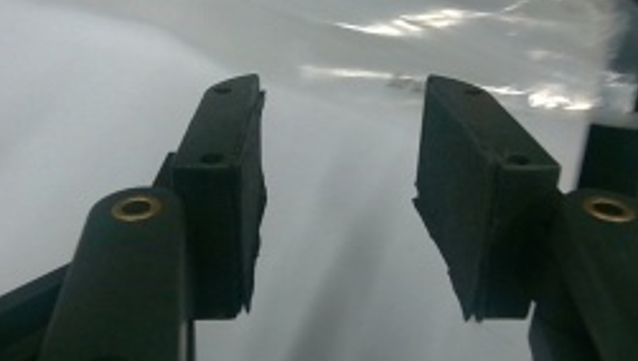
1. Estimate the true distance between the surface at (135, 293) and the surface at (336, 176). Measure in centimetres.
9.5 centimetres
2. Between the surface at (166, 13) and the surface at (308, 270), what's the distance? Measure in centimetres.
9.7 centimetres
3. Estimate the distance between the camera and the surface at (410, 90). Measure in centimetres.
17.0 centimetres
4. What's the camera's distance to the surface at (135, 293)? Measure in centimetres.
6.1 centimetres
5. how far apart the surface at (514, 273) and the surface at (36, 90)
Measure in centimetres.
13.7 centimetres
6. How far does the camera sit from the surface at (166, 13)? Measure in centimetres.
17.5 centimetres
